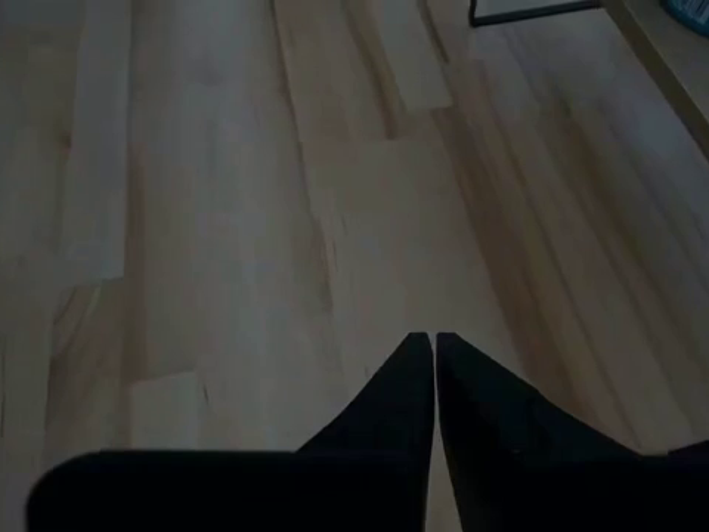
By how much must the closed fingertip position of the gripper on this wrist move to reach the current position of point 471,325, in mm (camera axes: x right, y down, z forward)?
(61, 21, 209)

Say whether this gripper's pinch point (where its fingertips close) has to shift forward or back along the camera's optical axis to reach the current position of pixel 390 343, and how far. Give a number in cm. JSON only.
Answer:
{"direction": "forward", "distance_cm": 20.7}

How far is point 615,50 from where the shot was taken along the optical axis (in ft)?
1.421

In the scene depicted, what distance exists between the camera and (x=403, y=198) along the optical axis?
0.367m

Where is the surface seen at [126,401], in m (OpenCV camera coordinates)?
(-0.142, 0.084, 0.308)

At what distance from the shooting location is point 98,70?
17.72 inches

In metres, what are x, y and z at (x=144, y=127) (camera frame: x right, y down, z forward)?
(-0.176, -0.116, 0.414)

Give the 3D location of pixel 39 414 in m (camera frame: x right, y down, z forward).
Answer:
(-0.194, 0.092, 0.307)

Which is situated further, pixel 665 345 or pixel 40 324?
pixel 40 324

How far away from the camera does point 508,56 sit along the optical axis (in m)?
0.435

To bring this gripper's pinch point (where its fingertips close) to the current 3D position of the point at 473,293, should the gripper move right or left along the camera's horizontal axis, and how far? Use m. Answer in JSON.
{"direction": "right", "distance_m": 0.065}

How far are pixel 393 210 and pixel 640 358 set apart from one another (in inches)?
7.77

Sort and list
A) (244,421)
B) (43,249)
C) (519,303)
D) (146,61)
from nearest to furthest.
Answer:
(244,421)
(519,303)
(43,249)
(146,61)

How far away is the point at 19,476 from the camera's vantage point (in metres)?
0.291

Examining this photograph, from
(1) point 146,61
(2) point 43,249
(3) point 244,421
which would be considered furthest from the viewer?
(1) point 146,61

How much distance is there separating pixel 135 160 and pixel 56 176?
6.1 cm

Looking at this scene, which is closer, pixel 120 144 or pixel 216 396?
pixel 216 396

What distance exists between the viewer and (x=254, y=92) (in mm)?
427

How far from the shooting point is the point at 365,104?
1.362 feet

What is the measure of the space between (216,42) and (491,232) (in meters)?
0.318

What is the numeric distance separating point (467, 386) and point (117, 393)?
11.59 inches

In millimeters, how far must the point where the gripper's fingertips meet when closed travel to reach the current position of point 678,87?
199

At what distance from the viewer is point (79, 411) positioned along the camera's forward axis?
1.006 feet

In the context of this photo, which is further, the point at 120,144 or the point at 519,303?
the point at 120,144

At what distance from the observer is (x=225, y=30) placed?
469 mm

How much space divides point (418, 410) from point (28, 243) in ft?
1.276

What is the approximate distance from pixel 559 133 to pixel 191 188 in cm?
30.2
